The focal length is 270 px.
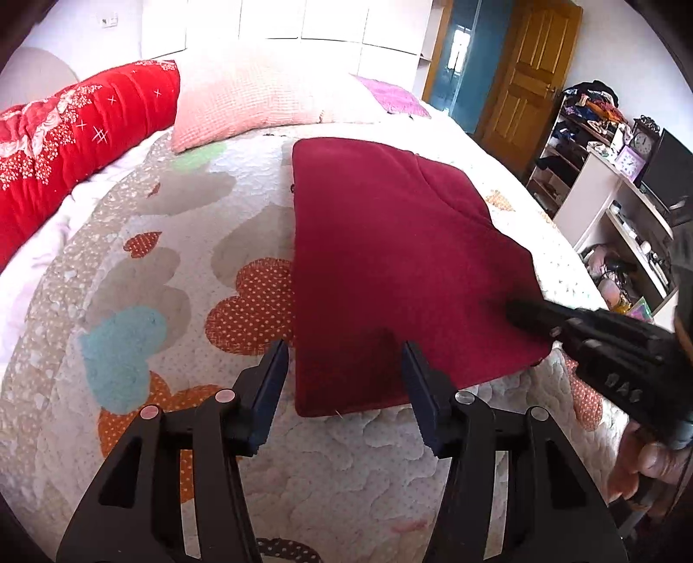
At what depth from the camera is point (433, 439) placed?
68 mm

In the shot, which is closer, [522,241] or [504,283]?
[504,283]

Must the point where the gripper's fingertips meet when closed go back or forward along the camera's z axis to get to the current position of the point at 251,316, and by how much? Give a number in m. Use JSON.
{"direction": "forward", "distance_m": 0.040}

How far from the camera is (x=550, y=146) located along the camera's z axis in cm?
132.9

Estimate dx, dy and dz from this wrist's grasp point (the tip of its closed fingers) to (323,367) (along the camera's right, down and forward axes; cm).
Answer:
(-1.0, 1.0, 0.7)

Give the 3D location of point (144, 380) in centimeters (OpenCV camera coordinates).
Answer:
(-12.5, 6.1, 12.7)

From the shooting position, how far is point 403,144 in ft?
1.31

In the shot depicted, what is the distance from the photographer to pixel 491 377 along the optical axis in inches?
5.53

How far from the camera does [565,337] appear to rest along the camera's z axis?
12.4 cm

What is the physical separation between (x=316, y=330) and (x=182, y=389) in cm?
9.1

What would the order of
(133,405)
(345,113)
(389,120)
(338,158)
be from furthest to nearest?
(389,120)
(345,113)
(338,158)
(133,405)

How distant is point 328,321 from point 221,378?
0.238ft

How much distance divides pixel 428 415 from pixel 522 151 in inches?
102.08

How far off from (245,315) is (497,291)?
18.4 centimetres

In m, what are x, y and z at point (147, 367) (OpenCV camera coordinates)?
(-0.126, 0.054, 0.133)

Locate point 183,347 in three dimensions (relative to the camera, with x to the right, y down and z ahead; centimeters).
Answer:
(-10.2, 4.1, 14.7)

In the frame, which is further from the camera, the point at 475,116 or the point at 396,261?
the point at 475,116

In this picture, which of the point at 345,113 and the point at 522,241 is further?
the point at 345,113

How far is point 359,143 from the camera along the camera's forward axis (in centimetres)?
30.0

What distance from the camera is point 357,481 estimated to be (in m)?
0.11

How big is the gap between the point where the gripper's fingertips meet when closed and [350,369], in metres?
0.01

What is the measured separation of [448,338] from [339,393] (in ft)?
0.24

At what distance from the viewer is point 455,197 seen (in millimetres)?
251

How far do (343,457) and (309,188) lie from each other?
0.21 metres

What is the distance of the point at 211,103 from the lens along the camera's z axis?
0.29 m

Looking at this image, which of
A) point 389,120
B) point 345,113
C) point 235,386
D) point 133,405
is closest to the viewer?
point 235,386

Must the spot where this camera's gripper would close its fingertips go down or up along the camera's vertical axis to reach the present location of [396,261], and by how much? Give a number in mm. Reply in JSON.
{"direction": "up", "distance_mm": 50}
